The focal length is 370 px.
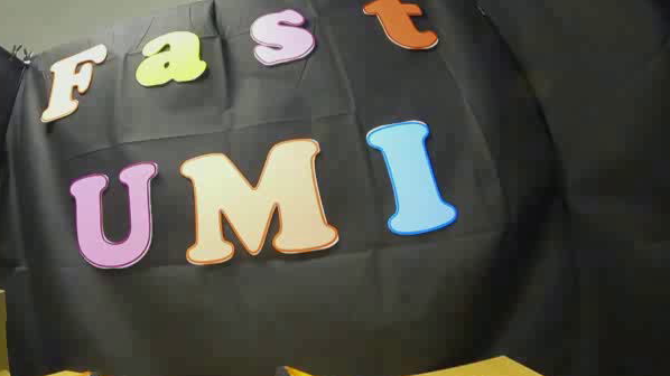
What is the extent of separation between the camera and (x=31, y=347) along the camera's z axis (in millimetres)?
696

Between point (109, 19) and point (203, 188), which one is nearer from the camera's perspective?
point (203, 188)

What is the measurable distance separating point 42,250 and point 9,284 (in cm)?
19.6

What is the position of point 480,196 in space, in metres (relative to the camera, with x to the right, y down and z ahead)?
(0.351, 0.007, 0.824)

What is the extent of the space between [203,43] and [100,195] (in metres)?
0.588

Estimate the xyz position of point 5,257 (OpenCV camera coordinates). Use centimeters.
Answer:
(-97.9, 22.1, 76.7)

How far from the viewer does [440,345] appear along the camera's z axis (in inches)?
28.68

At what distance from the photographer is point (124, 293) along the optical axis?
0.754m

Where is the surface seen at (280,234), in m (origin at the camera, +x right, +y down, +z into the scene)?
(-0.117, 0.113, 0.792)

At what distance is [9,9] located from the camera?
1000mm

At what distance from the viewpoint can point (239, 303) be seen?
74.8cm

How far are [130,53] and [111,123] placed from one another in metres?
0.297

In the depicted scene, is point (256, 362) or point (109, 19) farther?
point (109, 19)

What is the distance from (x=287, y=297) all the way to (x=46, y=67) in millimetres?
1236

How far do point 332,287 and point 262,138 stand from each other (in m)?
0.416

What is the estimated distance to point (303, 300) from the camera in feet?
2.466

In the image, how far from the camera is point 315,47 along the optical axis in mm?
952

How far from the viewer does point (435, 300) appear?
2.474 ft

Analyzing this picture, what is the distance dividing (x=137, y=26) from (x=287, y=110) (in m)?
0.661

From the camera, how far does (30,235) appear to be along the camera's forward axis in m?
0.797
